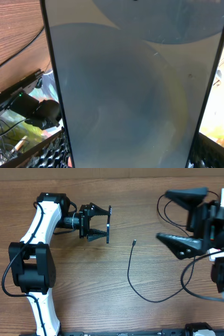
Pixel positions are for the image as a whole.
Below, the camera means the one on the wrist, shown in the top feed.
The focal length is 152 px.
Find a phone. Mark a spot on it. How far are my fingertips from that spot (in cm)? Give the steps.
Where the fingertips would meet: pixel (130, 137), depth ≈ 9.5 cm
Phone: pixel (136, 84), depth ≈ 7.6 cm
Forward = object depth - fingertip depth = 7.6 - 9.5 = -1.9 cm
Right of the fingertips ≈ 0.3 cm
Down from the fingertips ≈ -3.4 cm
Straight-line distance = √(forward² + right² + down²) = √((-1.9)² + 0.3² + (-3.4)²) = 3.9 cm
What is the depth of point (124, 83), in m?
0.08
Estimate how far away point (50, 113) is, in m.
0.45
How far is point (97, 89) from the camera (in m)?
0.08
